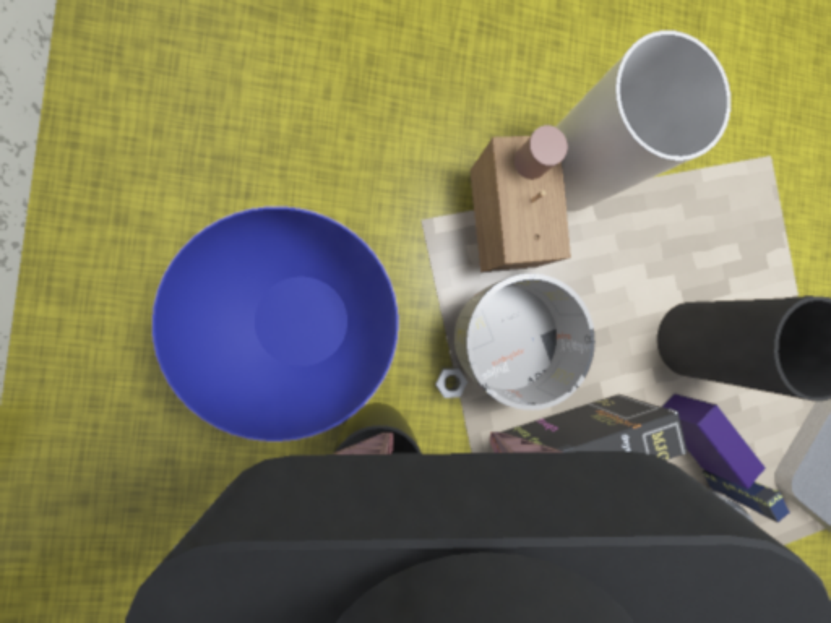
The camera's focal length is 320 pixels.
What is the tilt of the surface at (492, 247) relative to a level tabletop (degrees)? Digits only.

90

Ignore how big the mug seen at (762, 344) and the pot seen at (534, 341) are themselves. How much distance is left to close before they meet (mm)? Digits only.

113

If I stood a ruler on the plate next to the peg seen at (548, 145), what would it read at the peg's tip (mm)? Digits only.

27

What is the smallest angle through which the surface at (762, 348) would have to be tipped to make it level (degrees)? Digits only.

90

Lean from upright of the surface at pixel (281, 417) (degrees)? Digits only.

23

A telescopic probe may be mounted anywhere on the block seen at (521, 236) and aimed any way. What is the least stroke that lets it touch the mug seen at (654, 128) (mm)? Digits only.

6

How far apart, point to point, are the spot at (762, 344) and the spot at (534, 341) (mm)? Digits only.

169

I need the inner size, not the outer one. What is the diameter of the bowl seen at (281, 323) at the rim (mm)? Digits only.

162

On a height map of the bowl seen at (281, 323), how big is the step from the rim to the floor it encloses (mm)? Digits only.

68

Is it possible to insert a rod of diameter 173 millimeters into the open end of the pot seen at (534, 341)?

No

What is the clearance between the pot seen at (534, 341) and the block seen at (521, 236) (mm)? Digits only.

10

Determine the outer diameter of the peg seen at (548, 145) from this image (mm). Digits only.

29

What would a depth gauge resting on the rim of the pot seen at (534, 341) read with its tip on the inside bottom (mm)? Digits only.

48

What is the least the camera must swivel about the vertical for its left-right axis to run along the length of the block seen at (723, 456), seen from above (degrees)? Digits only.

49

